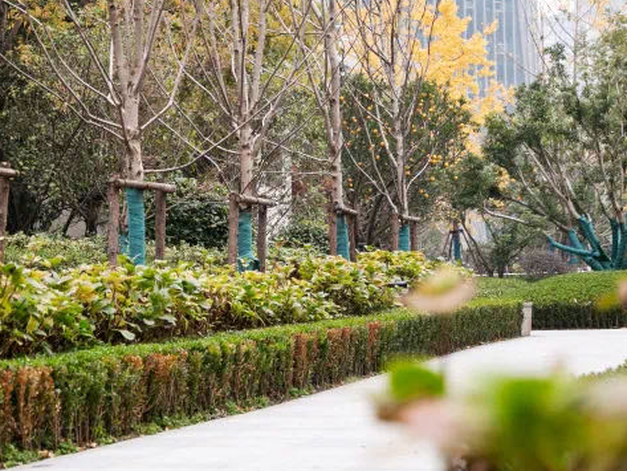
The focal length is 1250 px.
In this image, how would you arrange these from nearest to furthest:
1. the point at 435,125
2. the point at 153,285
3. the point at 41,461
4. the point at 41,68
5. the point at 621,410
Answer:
the point at 621,410, the point at 41,461, the point at 153,285, the point at 41,68, the point at 435,125

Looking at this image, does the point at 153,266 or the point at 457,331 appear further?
the point at 457,331

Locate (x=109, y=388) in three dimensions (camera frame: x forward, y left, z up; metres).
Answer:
(8.32, 1.37, -1.03)

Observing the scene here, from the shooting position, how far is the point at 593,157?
99.9 ft

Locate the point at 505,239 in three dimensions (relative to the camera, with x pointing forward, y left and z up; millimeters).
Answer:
(38308, -5694, -122)

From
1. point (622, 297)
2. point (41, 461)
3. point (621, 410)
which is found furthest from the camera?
point (41, 461)

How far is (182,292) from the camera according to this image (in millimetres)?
10604

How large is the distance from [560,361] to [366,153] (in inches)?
1057

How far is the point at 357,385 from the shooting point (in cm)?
1273

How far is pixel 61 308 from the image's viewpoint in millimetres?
8710

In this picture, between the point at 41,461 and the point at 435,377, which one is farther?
the point at 41,461

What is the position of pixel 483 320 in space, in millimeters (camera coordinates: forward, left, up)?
(19743, -2597, -1314)

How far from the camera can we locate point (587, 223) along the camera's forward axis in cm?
3006

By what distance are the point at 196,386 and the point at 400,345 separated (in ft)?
18.7

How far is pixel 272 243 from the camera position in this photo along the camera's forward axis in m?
24.6

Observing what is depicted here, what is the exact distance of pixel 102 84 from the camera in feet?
72.2

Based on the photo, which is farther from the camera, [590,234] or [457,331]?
[590,234]

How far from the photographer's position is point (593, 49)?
30.7m

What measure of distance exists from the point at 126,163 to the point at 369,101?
16146 mm

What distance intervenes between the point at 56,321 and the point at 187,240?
50.5 feet

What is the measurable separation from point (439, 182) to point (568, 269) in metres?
18.2

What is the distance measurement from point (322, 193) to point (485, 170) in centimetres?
435

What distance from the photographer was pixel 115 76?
12.1 m
